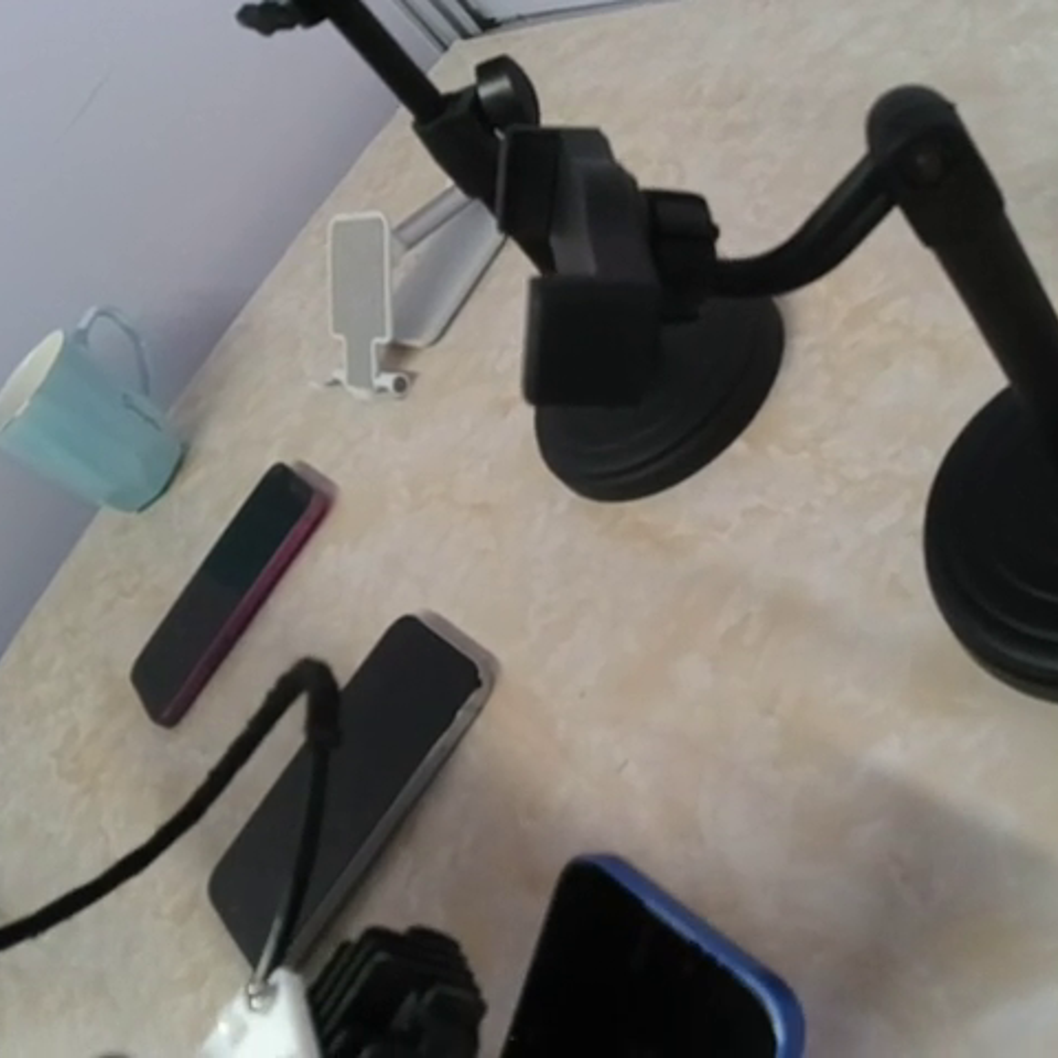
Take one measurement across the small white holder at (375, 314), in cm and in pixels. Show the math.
Real size ≈ 7.9 cm
Opposite edges: (329, 292), (470, 292)
Size in the image = 470 − 329 = 141 px
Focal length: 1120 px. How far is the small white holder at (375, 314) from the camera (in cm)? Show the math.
Depth = focal length × real size ÷ size in the image = 1120 × 7.9 ÷ 141 = 62.8 cm
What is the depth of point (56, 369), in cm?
62.9
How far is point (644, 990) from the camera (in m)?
0.287
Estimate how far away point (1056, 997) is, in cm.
24.4
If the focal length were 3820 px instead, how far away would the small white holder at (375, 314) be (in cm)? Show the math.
Depth = focal length × real size ÷ size in the image = 3820 × 7.9 ÷ 141 = 214.0 cm
